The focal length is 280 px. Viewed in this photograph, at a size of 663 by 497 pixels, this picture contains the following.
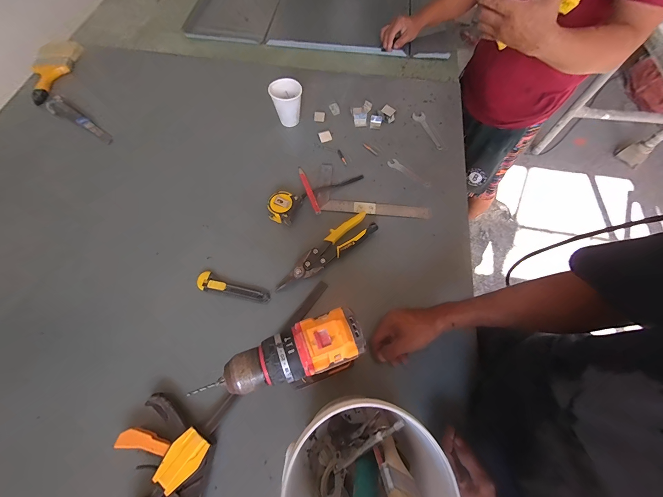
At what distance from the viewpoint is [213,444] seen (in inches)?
17.18

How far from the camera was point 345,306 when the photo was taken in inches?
22.08

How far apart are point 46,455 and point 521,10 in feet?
3.545

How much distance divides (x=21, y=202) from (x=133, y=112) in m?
0.382

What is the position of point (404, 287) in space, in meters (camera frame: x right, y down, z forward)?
(0.146, 0.078, 0.567)

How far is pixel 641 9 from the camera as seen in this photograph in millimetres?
552

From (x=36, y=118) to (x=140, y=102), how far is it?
0.889ft

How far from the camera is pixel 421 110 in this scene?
0.764 metres

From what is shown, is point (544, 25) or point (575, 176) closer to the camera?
point (544, 25)

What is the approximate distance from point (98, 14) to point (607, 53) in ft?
4.548

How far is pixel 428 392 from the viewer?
48.9 centimetres

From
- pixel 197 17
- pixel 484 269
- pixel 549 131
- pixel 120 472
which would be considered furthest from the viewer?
pixel 549 131

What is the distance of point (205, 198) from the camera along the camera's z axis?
69.1 centimetres

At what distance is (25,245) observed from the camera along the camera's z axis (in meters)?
0.747

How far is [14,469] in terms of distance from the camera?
41.3 cm

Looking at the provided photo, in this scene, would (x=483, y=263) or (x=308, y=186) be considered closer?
(x=308, y=186)

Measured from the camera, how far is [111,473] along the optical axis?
527 mm

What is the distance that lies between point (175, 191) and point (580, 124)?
231.6 centimetres

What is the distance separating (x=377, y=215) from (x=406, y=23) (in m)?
0.641

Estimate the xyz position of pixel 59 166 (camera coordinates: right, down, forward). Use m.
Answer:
(-0.792, -0.238, 0.819)

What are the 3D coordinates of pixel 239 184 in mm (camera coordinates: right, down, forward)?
(-217, -150, 664)

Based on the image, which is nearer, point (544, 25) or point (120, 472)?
point (544, 25)

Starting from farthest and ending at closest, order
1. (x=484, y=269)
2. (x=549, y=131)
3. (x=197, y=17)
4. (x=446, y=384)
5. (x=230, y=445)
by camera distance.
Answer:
(x=549, y=131), (x=484, y=269), (x=197, y=17), (x=230, y=445), (x=446, y=384)
